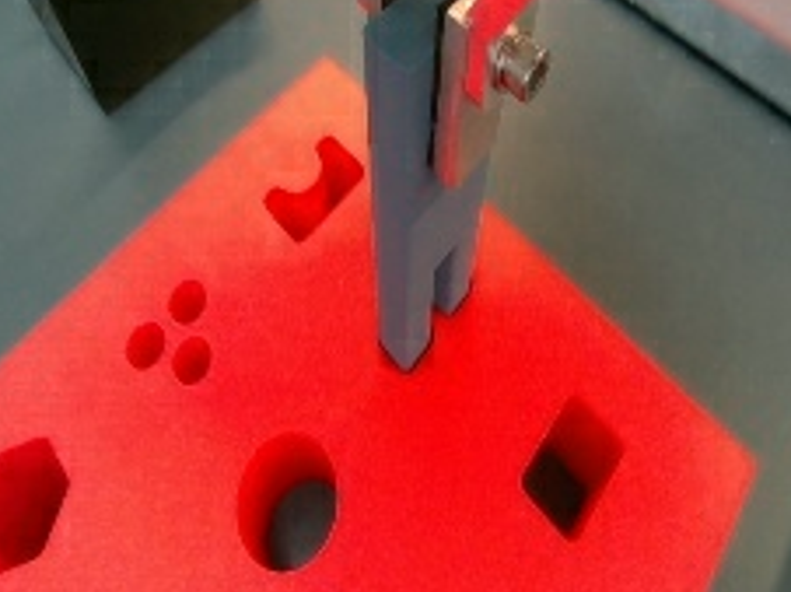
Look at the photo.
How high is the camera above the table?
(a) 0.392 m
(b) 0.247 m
(b)

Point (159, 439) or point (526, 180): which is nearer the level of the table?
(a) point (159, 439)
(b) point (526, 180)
(b)

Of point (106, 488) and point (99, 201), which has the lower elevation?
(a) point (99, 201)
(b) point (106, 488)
(a)

